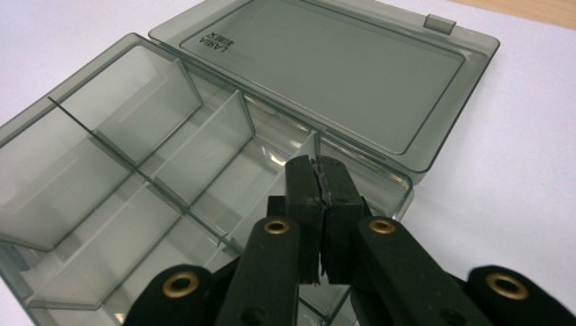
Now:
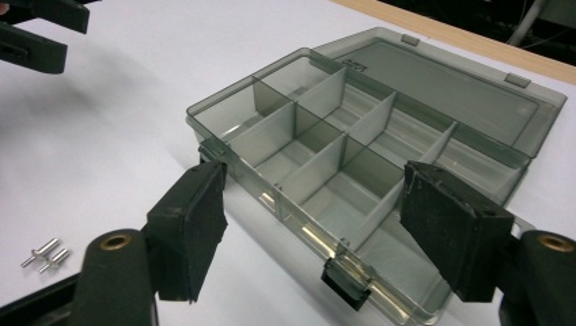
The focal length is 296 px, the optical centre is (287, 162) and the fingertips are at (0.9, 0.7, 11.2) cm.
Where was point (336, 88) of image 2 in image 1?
[182, 86]
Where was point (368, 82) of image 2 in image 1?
[210, 76]
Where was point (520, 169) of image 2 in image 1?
[404, 192]
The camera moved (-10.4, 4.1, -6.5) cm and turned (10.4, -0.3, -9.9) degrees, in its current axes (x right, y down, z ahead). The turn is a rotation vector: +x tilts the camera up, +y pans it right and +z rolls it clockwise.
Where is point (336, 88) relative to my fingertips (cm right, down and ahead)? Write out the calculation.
Match in image 1: (182, 86)
Lens distortion: small
With the camera's turn undone = (182, 86) rotated by (-10.4, 0.3, 9.9) degrees = (197, 125)
Disparity in x = 197 - 336 = -139 px
Pixels from centre = 197 - 287 = -90 px
Depth = (focal length · move right - pixels from centre · move ahead) / disparity = (296 · (-10.4) - (-90) · (-6.5)) / (-139) = (-3078.4 - 585) / (-139) = -3663.4 / (-139) = 26.4 cm
Right of the camera = (x - centre x) · depth / focal length = (336 - 287) · 26.4 / 296 = 4.4 cm
Down from the camera = (y - centre y) · depth / focal length = (88 - 162) · 26.4 / 296 = -6.6 cm
From the fingertips = (right, down, depth) - fingertips = (4.4, -6.6, 26.4) - (0.9, 0.7, 11.2) = (3.5, -7.3, 15.2) cm
Between the fingers? no
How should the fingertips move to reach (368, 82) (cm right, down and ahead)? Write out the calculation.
Match in image 1: (210, 76)
Lens distortion: small
With the camera's turn undone = (210, 76) rotated by (-10.4, 0.3, 9.9) degrees = (225, 121)
Disparity in x = 225 - 368 = -143 px
Pixels from centre = 225 - 287 = -62 px
Depth = (focal length · move right - pixels from centre · move ahead) / disparity = (296 · (-10.4) - (-62) · (-6.5)) / (-143) = (-3078.4 - 403) / (-143) = -3481.4 / (-143) = 24.3 cm
Right of the camera = (x - centre x) · depth / focal length = (368 - 287) · 24.3 / 296 = 6.6 cm
Down from the camera = (y - centre y) · depth / focal length = (82 - 162) · 24.3 / 296 = -6.6 cm
From the fingertips = (right, down, depth) - fingertips = (6.6, -6.6, 24.3) - (0.9, 0.7, 11.2) = (5.7, -7.3, 13.1) cm
Between the fingers? no
